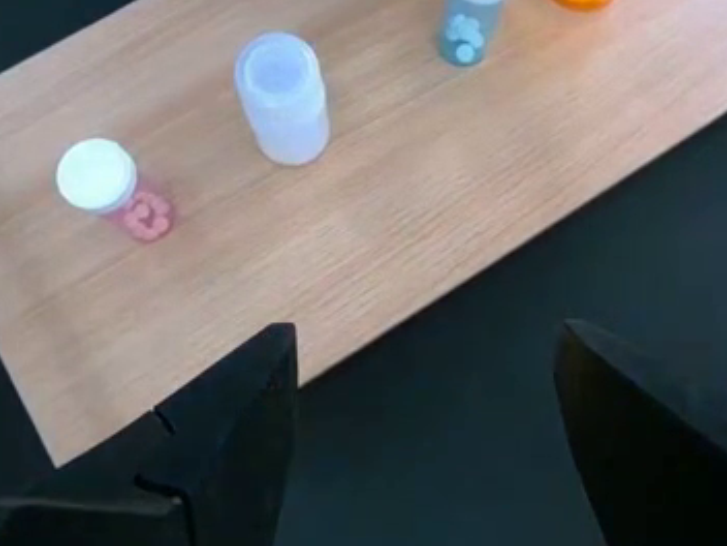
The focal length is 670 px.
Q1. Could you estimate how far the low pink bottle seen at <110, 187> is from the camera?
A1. 9.2 inches

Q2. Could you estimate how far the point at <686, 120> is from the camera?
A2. 12.0 inches

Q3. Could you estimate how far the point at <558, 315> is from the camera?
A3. 13.0 inches

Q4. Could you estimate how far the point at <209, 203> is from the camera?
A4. 11.7 inches

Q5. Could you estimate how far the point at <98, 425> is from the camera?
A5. 11.0 inches

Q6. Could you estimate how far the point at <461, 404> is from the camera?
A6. 12.8 inches

